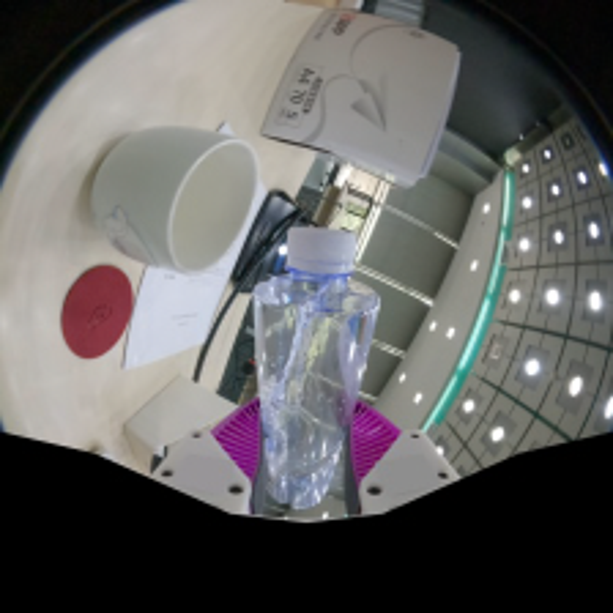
Q: Am I right that point (403, 392) is closer to the camera than point (135, 379), or not? Answer yes or no.
A: No
Q: Less than 0.04m from the camera: is that where the white cup is? Answer yes or no. If something is missing from the image, reply "absent".
A: No
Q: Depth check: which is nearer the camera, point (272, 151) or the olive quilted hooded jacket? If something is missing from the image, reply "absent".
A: absent
